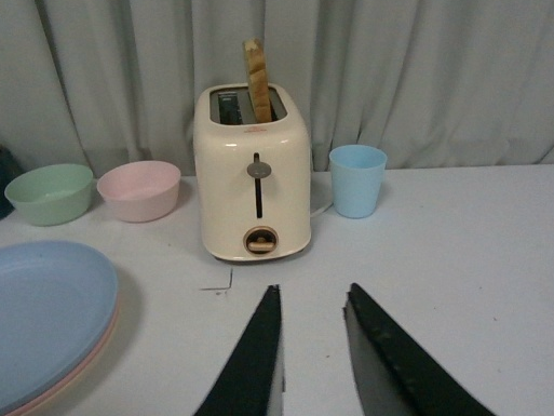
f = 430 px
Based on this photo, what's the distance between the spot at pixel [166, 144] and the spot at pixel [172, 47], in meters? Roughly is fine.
0.15 m.
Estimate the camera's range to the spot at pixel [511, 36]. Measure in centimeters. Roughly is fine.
60 cm.
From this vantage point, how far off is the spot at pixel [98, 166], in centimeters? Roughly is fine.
70 cm.
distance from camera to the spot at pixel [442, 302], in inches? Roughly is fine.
19 in.
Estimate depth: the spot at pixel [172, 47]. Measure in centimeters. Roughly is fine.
58 cm.
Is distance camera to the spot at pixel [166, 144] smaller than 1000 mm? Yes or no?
Yes.
